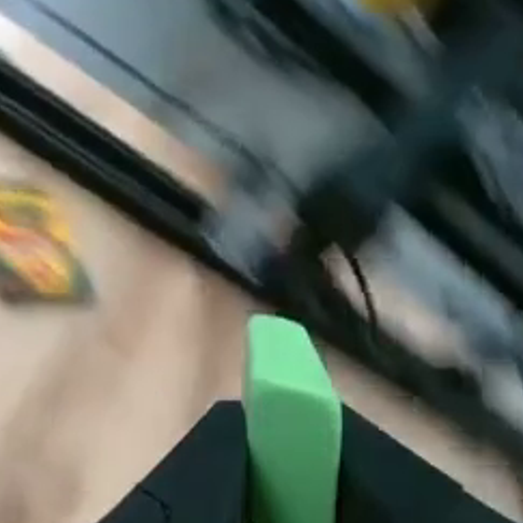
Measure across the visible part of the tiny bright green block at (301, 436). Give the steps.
Real span ≈ 1.2 cm
Opposite edges: (246, 436), (341, 436)
Span in the image = 341 − 246 = 95 px
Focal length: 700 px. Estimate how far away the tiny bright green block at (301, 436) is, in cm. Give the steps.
Depth = focal length × real span ÷ span in the image = 700 × 1.2 ÷ 95 = 8.8 cm
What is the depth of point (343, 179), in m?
0.562
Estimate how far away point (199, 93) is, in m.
2.902
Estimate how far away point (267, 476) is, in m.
0.087
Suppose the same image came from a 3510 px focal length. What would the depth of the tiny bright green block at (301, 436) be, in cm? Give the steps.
Depth = focal length × real span ÷ span in the image = 3510 × 1.2 ÷ 95 = 44.3 cm
